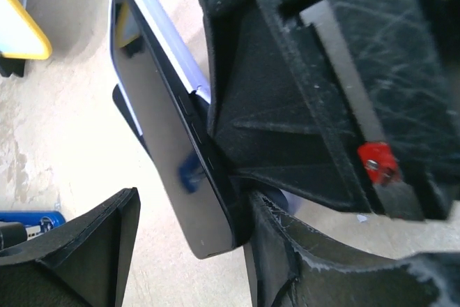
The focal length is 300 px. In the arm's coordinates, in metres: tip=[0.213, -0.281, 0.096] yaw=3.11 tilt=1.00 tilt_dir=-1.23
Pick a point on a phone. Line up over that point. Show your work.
Phone: at (212, 209)
Spot straight below the gripper: (190, 193)
Gap right in the image ≈ 0.019 m
Gap up in the image ≈ -0.004 m
Image right, in the arm's axes = (cos(yaw), sin(yaw)) = (cos(3.11), sin(3.11)) = (-1.000, 0.032)
Image up, in the arm's axes = (-sin(yaw), cos(yaw)) = (-0.032, -1.000)
Move = gap right × image right + gap up × image up = 0.019 × (-1.000, 0.032) + (-0.004) × (-0.032, -1.000) = (-0.019, 0.005) m
New position = tip + move = (0.213, -0.281) + (-0.019, 0.005) = (0.194, -0.276) m
Distance to move = √((-0.019)² + 0.005²) = 0.01965 m
Lined up before moving (within 0.02 m)? 0.01965 < 0.02, so yes
